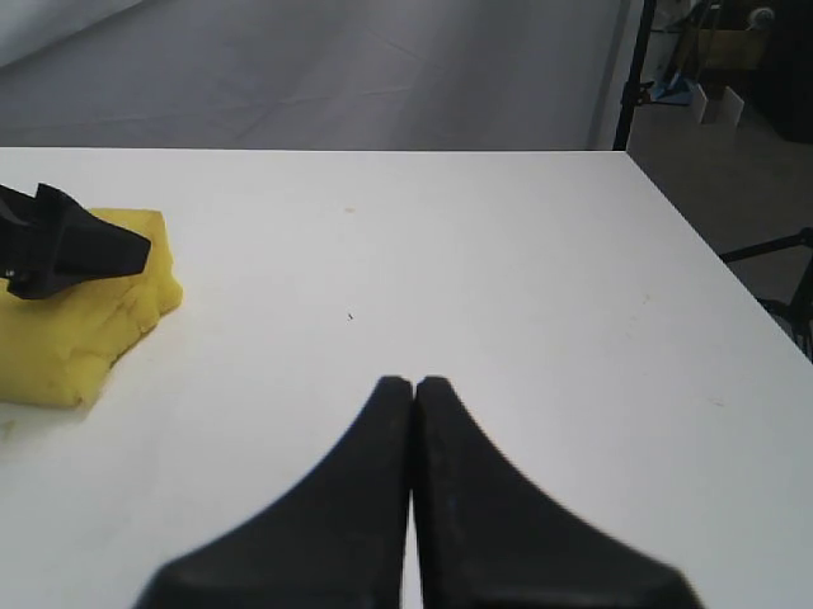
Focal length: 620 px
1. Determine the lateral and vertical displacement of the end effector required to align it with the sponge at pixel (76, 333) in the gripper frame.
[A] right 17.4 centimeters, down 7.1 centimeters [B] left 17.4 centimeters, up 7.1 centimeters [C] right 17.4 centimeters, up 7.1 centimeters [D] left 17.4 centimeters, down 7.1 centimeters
D
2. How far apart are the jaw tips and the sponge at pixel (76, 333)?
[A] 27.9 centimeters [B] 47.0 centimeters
A
